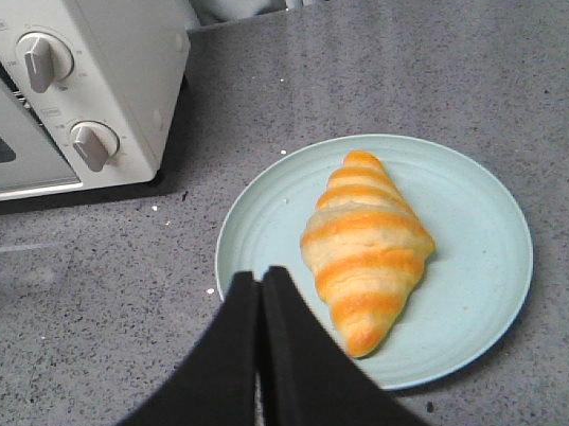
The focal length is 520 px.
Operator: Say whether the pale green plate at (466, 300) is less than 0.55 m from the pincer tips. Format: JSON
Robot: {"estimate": true}
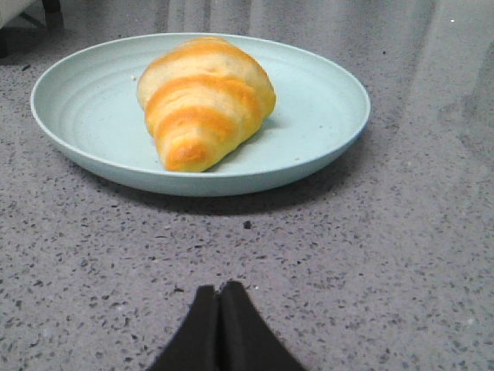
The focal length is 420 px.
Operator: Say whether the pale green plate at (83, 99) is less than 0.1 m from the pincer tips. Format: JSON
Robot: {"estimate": false}
